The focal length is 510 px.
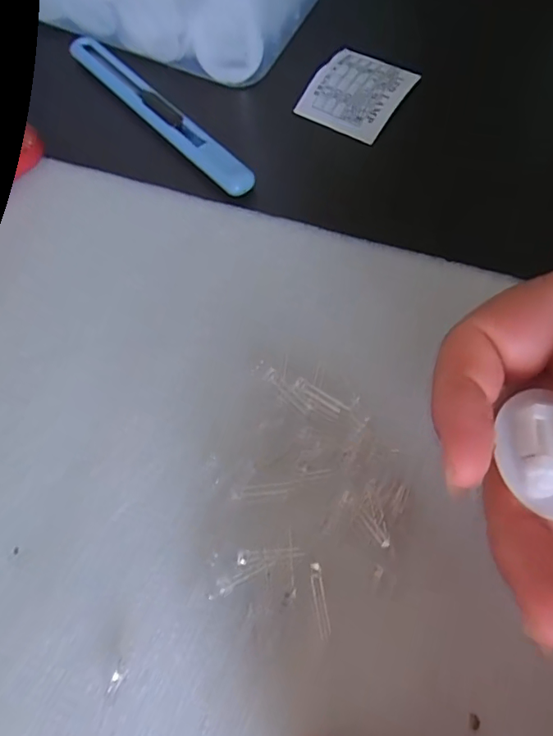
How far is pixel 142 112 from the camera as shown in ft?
0.802

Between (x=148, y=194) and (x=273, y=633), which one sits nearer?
(x=273, y=633)

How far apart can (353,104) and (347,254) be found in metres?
0.089

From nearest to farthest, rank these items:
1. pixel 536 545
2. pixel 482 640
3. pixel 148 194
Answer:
pixel 536 545
pixel 482 640
pixel 148 194

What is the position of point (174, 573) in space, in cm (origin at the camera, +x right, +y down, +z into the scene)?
(-3.2, 6.4, 15.8)

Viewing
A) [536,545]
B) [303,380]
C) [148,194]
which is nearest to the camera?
[536,545]

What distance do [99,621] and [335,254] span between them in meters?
0.153

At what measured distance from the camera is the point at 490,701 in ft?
0.465

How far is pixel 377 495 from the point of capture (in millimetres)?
161

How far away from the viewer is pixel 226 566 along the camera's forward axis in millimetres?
157

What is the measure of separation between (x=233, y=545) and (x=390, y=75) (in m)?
0.230

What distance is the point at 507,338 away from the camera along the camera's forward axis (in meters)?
0.132

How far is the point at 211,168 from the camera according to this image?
22.6 cm

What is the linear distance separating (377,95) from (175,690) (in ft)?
0.838

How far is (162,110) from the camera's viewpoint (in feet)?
0.784

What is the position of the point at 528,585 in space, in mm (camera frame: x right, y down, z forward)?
(56, 48, 113)

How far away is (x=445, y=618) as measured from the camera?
15.1 centimetres

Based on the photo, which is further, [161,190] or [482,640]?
[161,190]

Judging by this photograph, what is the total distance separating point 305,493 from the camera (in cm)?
16.3

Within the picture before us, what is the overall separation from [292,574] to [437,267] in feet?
0.412

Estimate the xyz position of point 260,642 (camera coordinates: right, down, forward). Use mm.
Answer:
(-5, 80, 149)

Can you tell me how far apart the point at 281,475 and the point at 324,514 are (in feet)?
0.060

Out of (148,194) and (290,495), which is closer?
(290,495)
